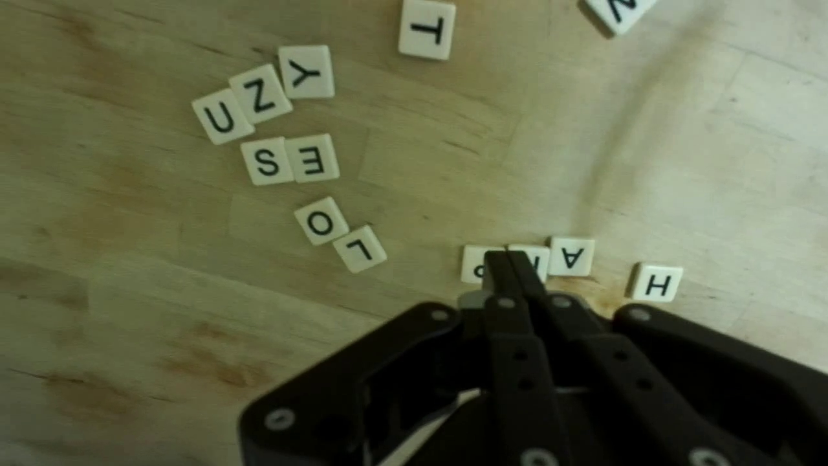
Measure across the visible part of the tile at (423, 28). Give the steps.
Actual span ~ 1.9 cm
Opposite edges: (400, 25), (452, 32)
Apparent span = sqrt((452 - 400)**2 + (32 - 25)**2) = 52 px
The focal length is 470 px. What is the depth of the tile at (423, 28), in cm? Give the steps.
Depth = focal length * actual span / apparent span = 470 * 1.9 / 52 = 17.2 cm
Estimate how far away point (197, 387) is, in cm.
26.7
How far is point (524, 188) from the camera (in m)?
0.20
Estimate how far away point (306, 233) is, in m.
0.21
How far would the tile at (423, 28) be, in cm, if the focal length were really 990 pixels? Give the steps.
Depth = focal length * actual span / apparent span = 990 * 1.9 / 52 = 36.2 cm
